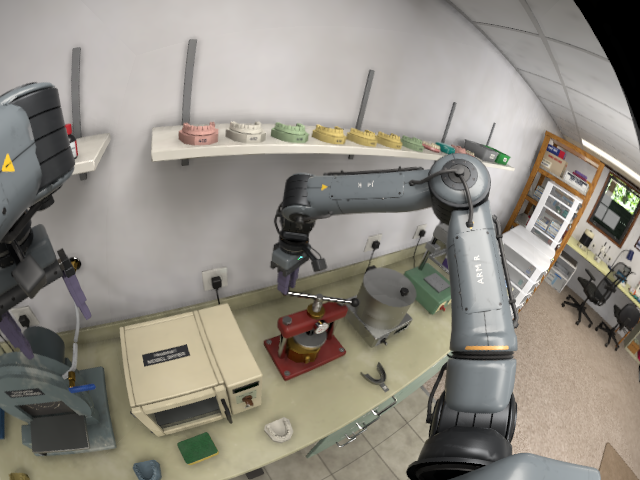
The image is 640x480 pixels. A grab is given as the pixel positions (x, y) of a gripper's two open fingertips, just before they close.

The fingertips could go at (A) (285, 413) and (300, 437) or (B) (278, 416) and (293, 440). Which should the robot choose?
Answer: B

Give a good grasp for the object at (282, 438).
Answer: [[276, 417], [282, 445]]

